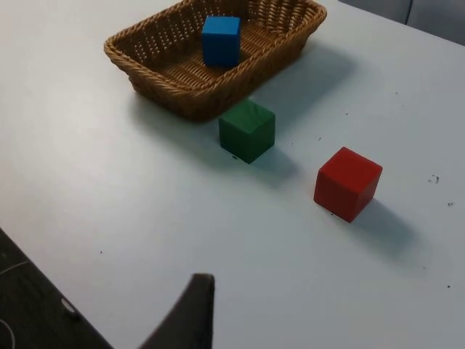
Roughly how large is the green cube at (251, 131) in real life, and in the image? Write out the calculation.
Physical span ≈ 7.5 cm
Endpoints: (223, 114), (272, 145)
Span in pixels = √((272 - 223)² + (145 - 114)²) = 58 px
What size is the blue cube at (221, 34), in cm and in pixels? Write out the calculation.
Physical span ≈ 7.0 cm
Endpoints: (221, 17), (221, 66)
Span in pixels = 66 - 17 = 49 px
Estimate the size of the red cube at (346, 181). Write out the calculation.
Physical span ≈ 6.8 cm
Endpoints: (330, 210), (362, 156)
Span in pixels = √((362 - 330)² + (210 - 156)²) = 63 px
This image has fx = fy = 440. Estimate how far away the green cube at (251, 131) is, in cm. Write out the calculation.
Depth = focal length · physical span / span in pixels = 440 · 7.5 / 58 = 56.9 cm
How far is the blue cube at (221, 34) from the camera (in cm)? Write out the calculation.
Depth = focal length · physical span / span in pixels = 440 · 7.0 / 49 = 62.9 cm
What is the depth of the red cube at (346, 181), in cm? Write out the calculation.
Depth = focal length · physical span / span in pixels = 440 · 6.8 / 63 = 47.5 cm
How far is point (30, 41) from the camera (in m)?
0.76
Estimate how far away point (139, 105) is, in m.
0.63
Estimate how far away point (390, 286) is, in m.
0.44
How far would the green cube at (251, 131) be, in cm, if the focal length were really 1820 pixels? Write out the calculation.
Depth = focal length · physical span / span in pixels = 1820 · 7.5 / 58 = 235.3 cm
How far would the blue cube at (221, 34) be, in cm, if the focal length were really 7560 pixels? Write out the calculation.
Depth = focal length · physical span / span in pixels = 7560 · 7.0 / 49 = 1080.0 cm
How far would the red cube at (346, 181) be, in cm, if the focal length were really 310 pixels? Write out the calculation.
Depth = focal length · physical span / span in pixels = 310 · 6.8 / 63 = 33.5 cm
